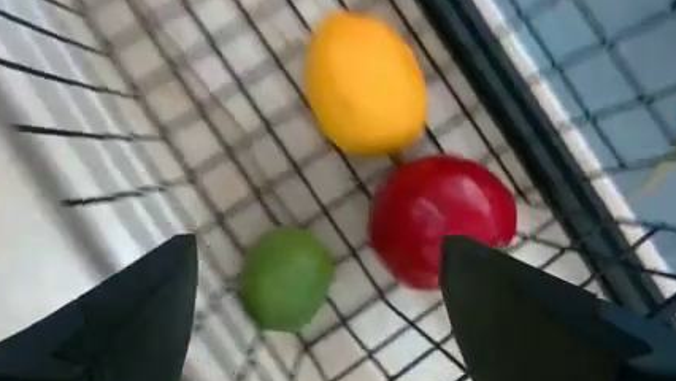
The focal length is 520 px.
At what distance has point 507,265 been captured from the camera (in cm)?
9.4

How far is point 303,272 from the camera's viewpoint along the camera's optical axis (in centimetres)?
24.6

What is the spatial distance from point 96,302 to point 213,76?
229mm

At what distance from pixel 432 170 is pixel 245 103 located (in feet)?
0.36

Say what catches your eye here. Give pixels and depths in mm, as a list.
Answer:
- red fruit (441,216): 237 mm
- yellow-orange fruit (365,81): 242 mm

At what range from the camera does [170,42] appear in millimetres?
278

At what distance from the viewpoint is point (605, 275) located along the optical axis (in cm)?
31.5

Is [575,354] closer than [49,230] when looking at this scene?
Yes

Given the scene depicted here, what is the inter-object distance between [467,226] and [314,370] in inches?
4.76

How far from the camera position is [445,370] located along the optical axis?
303mm

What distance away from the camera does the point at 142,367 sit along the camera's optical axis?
0.07 meters

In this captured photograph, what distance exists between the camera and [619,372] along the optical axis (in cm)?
6.6

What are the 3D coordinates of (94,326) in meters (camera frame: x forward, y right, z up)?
(0.064, -0.032, -0.018)

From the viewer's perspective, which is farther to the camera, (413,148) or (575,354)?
(413,148)

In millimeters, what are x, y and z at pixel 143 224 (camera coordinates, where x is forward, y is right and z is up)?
(272, -107, -19)

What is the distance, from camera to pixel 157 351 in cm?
7.8

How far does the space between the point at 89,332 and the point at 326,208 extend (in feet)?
0.76
